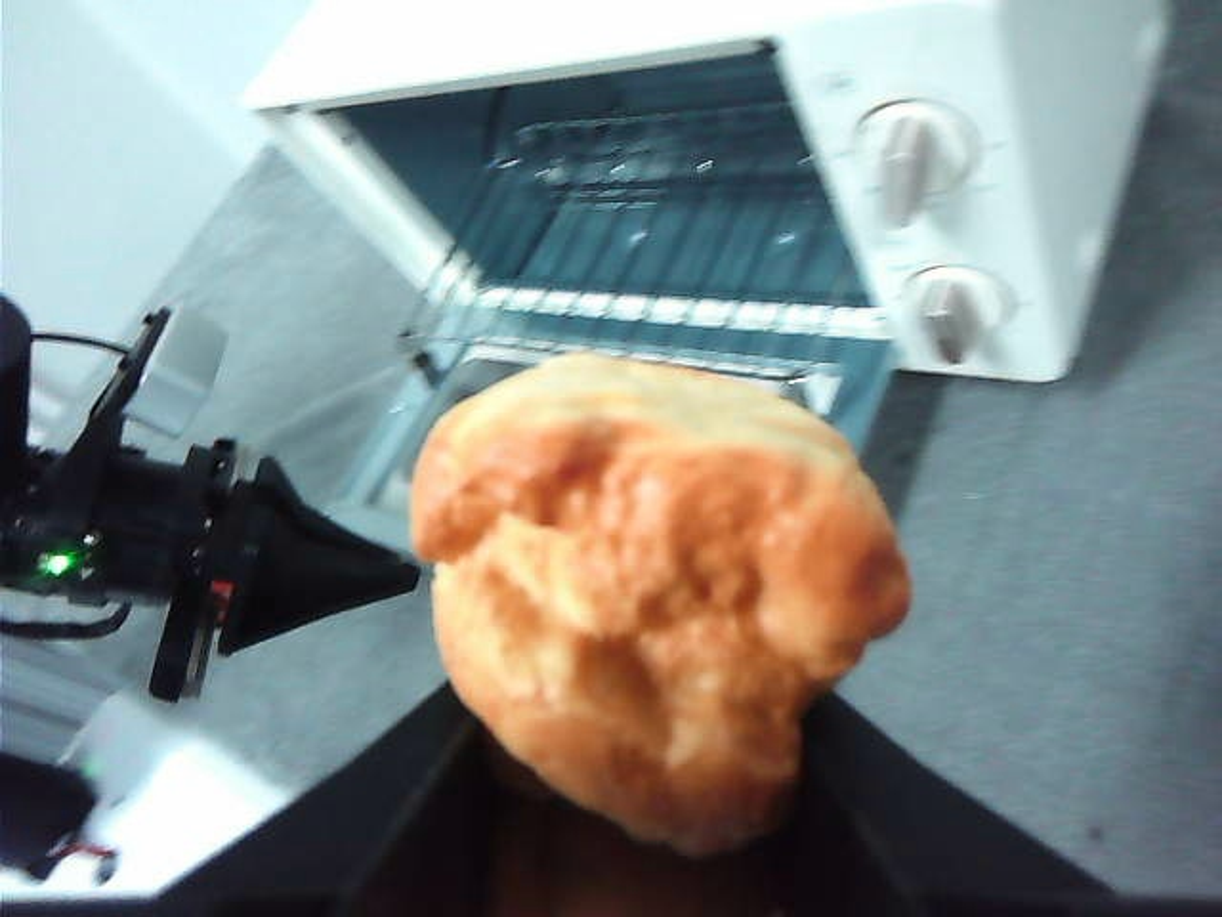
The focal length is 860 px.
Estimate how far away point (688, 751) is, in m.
0.078
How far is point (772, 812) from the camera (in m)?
0.083
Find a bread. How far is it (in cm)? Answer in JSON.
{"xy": [659, 595], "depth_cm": 7.8}
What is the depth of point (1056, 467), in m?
0.352
